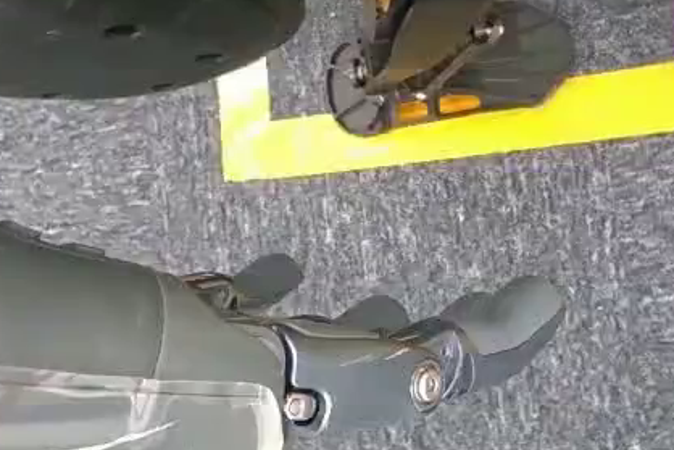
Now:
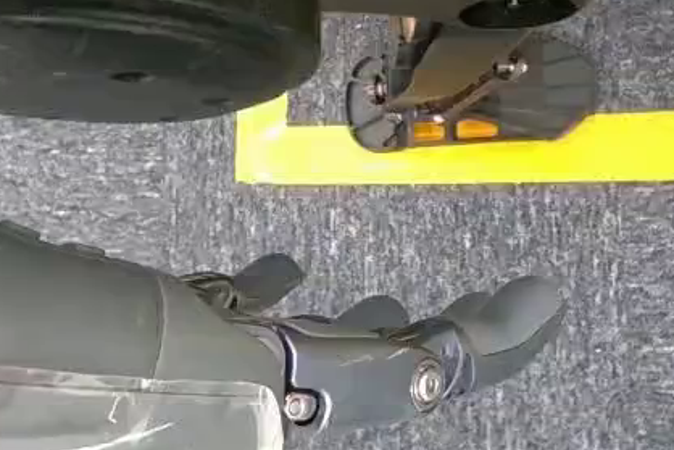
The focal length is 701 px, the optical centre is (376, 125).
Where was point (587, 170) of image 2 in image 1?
[572, 132]
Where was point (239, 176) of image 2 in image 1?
[227, 175]
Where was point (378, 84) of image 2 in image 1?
[357, 67]
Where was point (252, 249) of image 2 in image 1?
[248, 246]
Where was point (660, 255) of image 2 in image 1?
[650, 208]
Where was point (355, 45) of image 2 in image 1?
[331, 33]
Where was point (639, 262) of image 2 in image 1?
[631, 216]
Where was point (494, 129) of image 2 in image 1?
[476, 102]
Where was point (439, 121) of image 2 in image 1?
[421, 98]
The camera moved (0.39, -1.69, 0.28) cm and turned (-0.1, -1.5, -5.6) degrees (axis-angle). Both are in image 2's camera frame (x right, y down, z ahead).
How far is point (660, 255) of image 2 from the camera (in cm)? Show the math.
Match in image 1: (650, 208)
Lens distortion: small
With the camera's turn undone = (650, 208) rotated by (0.1, 1.5, 5.6) degrees = (662, 235)
Disparity in y = 235 - 255 = -20 px
Pixels from centre = 235 - 125 = 110 px
Depth = (focal length · move down - pixels from centre · move ahead) / disparity = (701 · (-1.69) - 110 · 0.28) / (-20) = (-1184.69 - 30.8) / (-20) = -1215.49 / (-20) = 60.8 cm
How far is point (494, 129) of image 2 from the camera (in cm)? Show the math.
Match in image 1: (476, 102)
Lens distortion: small
With the camera's turn undone = (476, 102) rotated by (0.1, 1.5, 5.6) degrees = (497, 111)
Disparity in y = 111 - 129 = -18 px
Pixels from centre = 111 - 125 = -14 px
Depth = (focal length · move down - pixels from centre · move ahead) / disparity = (701 · (-1.69) - (-14) · 0.28) / (-18) = (-1184.69 - (-3.92)) / (-18) = -1180.77 / (-18) = 65.6 cm
